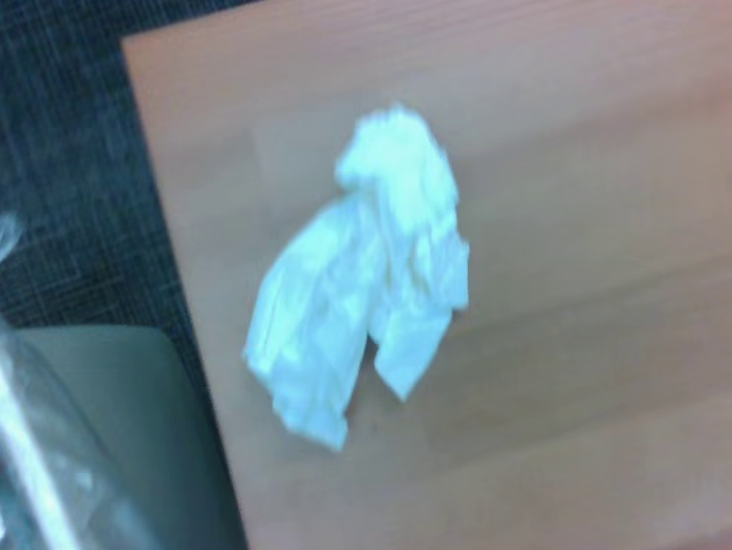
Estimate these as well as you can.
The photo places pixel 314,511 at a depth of thirteen inches.
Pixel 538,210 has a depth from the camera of thirteen inches.
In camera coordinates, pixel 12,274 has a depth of thirty inches.
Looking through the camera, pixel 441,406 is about thirteen inches away.
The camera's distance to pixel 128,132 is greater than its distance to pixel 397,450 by seventeen inches.
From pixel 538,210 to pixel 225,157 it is five inches.
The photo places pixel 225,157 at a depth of thirteen inches.
